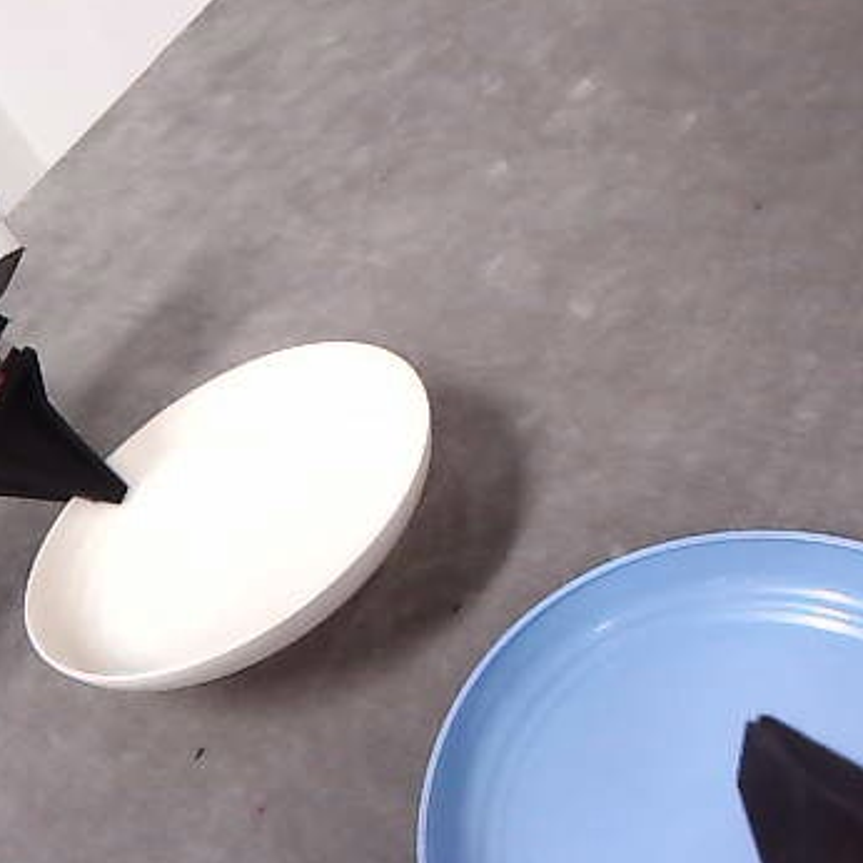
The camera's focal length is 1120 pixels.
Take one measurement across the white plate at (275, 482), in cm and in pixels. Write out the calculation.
True size ≈ 19.0 cm
Opposite edges: (61, 670), (411, 370)
Size in pixels = √((411 - 61)² + (670 - 370)²) = 461 px
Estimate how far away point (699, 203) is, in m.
0.539
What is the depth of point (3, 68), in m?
1.406
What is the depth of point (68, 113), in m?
1.414
